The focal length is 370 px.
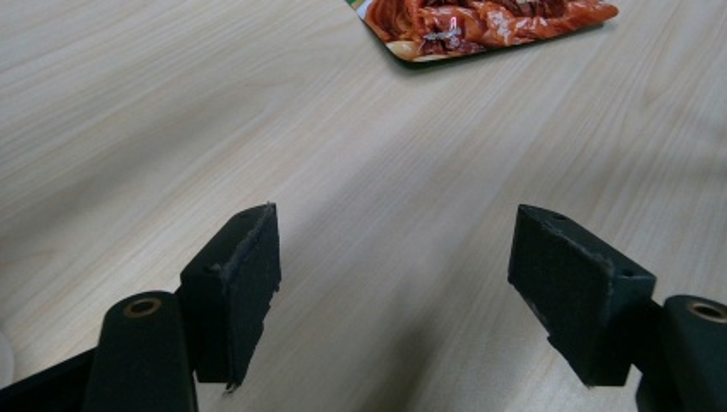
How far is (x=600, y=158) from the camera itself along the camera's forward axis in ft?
0.606

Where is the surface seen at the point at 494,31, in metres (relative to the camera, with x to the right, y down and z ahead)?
(0.082, -0.109, 0.231)

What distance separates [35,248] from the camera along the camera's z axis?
15.5 cm

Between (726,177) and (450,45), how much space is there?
0.155 metres

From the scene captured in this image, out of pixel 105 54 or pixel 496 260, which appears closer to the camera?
pixel 496 260

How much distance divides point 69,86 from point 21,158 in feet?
0.174

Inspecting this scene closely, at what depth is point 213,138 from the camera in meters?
0.189

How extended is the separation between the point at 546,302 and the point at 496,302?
0.202 feet

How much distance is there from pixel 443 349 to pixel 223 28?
232 millimetres

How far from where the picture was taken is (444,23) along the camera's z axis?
0.229 metres

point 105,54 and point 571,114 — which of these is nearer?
point 571,114

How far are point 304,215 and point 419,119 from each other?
0.082 metres

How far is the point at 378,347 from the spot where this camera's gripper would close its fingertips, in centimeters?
4.9

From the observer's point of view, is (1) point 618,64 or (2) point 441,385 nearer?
(2) point 441,385

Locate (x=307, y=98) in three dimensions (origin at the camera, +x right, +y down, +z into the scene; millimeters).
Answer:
(-31, -59, 206)

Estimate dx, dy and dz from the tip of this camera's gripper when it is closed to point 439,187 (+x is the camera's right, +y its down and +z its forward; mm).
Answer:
(26, -16, 61)

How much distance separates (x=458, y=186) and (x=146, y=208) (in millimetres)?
142

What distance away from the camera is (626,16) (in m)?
0.254

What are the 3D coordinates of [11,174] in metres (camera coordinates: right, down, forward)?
(-0.167, -0.015, 0.175)

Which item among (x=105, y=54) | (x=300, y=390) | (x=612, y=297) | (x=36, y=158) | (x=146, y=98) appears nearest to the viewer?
(x=612, y=297)

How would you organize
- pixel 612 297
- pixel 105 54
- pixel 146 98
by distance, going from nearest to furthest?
pixel 612 297 → pixel 146 98 → pixel 105 54

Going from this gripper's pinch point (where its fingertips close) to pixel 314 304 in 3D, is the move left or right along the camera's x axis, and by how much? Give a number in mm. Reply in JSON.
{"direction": "left", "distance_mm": 28}

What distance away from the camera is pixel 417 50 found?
0.217 metres

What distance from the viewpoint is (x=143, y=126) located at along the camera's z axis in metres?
0.193

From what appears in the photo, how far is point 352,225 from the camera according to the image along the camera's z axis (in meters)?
0.163

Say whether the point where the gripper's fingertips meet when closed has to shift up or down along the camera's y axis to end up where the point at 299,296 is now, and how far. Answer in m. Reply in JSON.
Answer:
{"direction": "down", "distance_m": 0.028}

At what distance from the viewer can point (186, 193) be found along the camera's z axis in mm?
171
